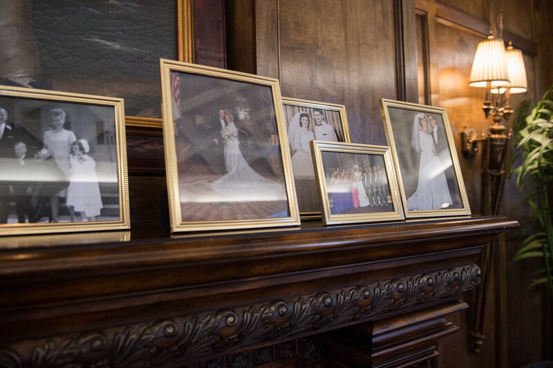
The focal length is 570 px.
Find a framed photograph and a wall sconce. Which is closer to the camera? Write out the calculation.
Framed photograph: pixel (225, 149), depth ≈ 86.7 cm
Wall sconce: pixel (494, 146), depth ≈ 175.7 cm
Depths: 86.7 < 175.7
Answer: framed photograph
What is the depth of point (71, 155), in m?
0.809
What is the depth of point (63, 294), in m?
0.668
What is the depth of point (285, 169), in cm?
90.6
